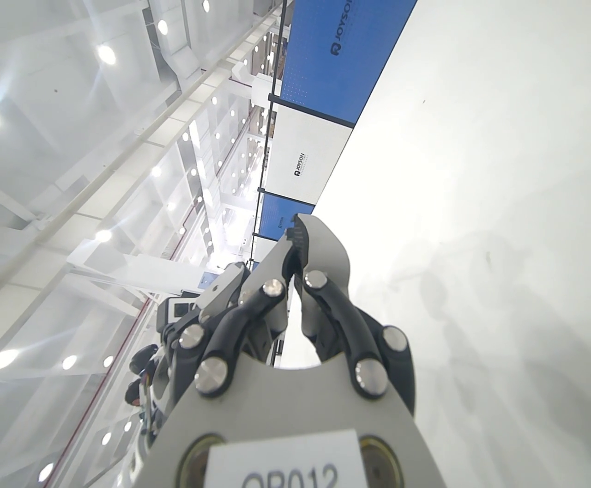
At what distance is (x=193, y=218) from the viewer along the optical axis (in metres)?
6.594

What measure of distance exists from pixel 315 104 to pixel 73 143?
4.486 metres

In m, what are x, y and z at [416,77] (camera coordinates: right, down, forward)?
(0.136, -0.178, 0.237)

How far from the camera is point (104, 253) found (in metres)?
3.991

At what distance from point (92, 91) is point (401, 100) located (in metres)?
5.679

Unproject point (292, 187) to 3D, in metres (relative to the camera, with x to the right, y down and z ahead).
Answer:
(-0.067, -0.671, 3.030)

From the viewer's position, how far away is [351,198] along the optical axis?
0.352 metres

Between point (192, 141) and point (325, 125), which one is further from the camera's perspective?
point (192, 141)

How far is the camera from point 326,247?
105 millimetres

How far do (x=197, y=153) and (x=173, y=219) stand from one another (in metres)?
2.001

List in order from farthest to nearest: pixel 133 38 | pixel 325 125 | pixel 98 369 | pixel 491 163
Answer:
1. pixel 98 369
2. pixel 133 38
3. pixel 325 125
4. pixel 491 163

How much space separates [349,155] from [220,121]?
7588mm

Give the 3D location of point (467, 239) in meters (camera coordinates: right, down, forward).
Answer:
(0.102, 0.003, 0.125)

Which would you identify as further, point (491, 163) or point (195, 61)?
point (195, 61)

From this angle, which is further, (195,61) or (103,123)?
(195,61)

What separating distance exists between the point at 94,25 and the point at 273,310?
19.285 feet

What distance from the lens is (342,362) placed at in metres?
0.066

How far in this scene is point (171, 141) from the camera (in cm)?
474.3

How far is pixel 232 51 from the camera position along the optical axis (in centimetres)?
620.0

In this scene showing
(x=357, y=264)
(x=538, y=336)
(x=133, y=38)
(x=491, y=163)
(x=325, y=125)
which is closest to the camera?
(x=538, y=336)

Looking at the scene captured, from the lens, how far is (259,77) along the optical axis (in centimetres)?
648.0

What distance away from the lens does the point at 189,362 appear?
0.068 meters

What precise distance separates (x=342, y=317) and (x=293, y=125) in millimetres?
2588
